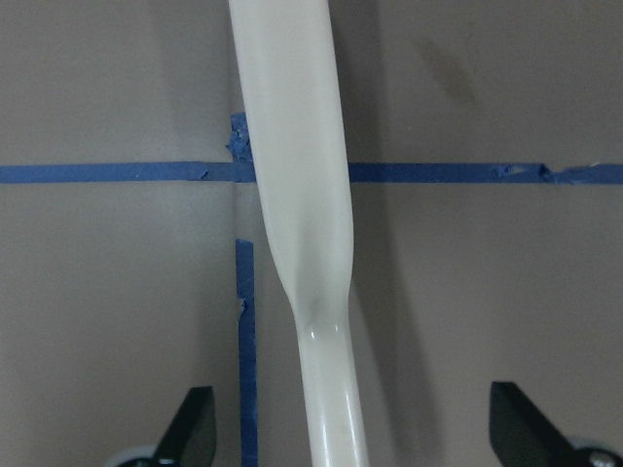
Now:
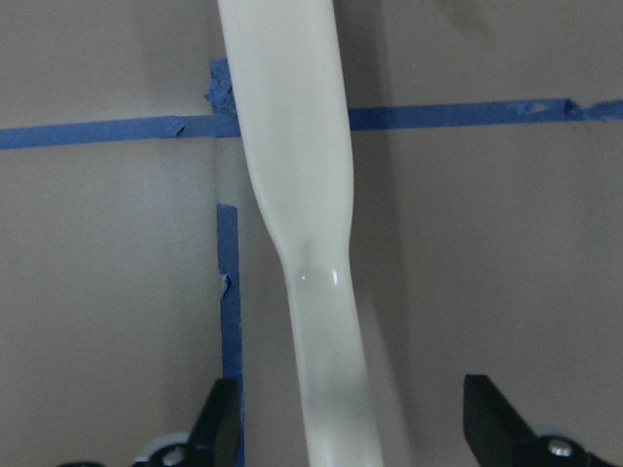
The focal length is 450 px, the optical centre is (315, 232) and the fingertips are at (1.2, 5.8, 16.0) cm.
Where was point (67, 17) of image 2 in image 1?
[102, 67]
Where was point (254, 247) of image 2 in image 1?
[268, 277]
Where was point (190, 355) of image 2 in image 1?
[211, 363]
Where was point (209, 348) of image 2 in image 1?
[228, 359]
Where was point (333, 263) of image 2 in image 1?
[335, 318]
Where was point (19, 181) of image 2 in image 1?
[62, 210]
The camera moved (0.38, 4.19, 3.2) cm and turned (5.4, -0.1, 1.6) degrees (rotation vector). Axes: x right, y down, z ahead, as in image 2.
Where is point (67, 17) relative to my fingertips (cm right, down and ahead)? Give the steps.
Match in image 1: (102, 67)
Lens distortion: small
Corrected for the turn = (102, 67) rotated by (-5.4, 0.1, -1.6) degrees = (105, 119)
Disparity in y = 119 - 17 = 102 px
Pixels from centre = 119 - 232 = -113 px
Depth = (focal length × move down - pixels from centre × move ahead) / disparity = (450 × 4.19 - (-113) × 3.2) / 102 = (1885.5 - (-361.6)) / 102 = 2247.1 / 102 = 22.0 cm
Right of the camera = (x - centre x) × depth / focal length = (67 - 315) × 22.0 / 450 = -12.1 cm
Down from the camera = (y - centre y) × depth / focal length = (17 - 232) × 22.0 / 450 = -10.5 cm
From the fingertips = (right, down, depth) - fingertips = (-12.1, -10.5, 22.0) - (1.2, 5.8, 16.0) = (-13.3, -16.3, 6.0) cm
Between the fingers? no
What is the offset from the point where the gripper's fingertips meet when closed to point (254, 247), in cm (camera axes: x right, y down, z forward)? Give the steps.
Match in image 1: (268, 277)
Lens distortion: small
Corrected for the turn = (268, 277) rotated by (-5.4, 0.1, -1.6) degrees = (270, 322)
Disparity in y = 322 - 247 = 75 px
Pixels from centre = 322 - 232 = 90 px
Depth = (focal length × move down - pixels from centre × move ahead) / disparity = (450 × 4.19 - 90 × 3.2) / 75 = (1885.5 - 288) / 75 = 1597.5 / 75 = 21.3 cm
Right of the camera = (x - centre x) × depth / focal length = (254 - 315) × 21.3 / 450 = -2.9 cm
Down from the camera = (y - centre y) × depth / focal length = (247 - 232) × 21.3 / 450 = 0.7 cm
From the fingertips = (right, down, depth) - fingertips = (-2.9, 0.7, 21.3) - (1.2, 5.8, 16.0) = (-4.1, -5.1, 5.3) cm
Between the fingers? no
